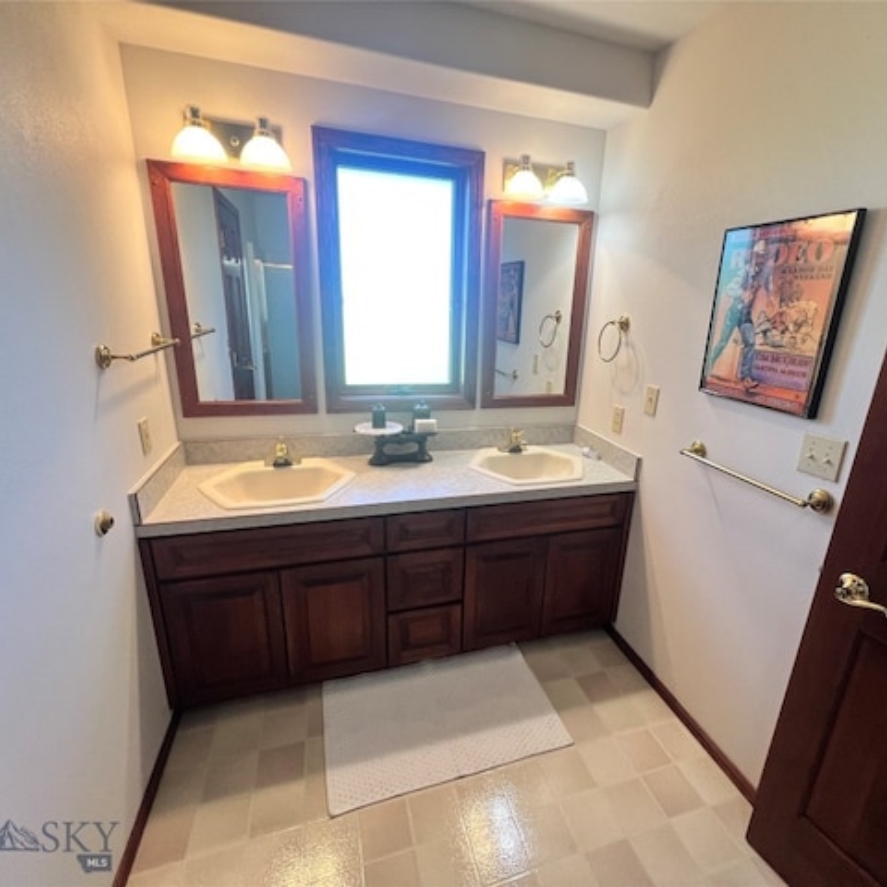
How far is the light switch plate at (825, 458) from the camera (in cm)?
126.5
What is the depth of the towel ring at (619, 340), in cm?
209.2
